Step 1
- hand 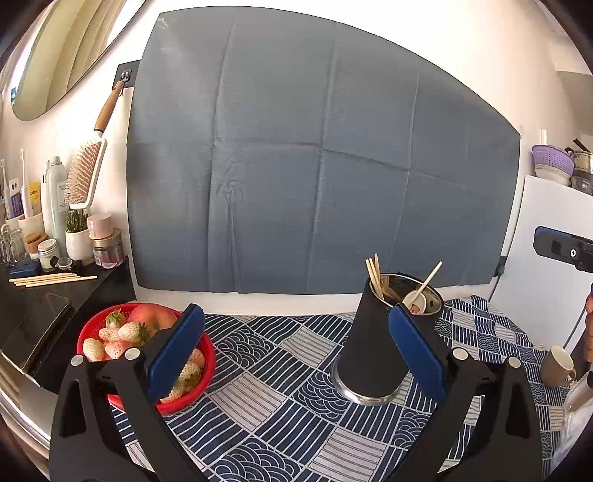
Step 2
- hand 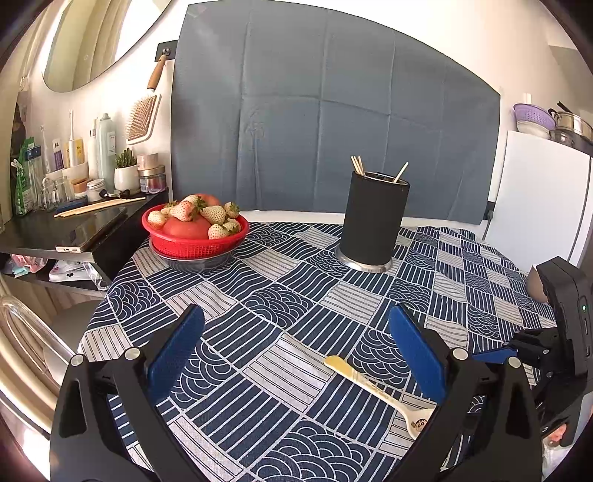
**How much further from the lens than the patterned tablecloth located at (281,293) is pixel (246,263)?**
5.7cm

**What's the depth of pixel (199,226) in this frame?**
29.8cm

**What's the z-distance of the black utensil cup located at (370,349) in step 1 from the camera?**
23.6cm

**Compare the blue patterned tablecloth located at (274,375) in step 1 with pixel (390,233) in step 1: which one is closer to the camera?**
the blue patterned tablecloth located at (274,375) in step 1

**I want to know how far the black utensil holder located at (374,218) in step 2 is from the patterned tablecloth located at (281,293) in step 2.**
18.9cm

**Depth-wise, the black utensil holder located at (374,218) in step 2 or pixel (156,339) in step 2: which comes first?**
pixel (156,339) in step 2

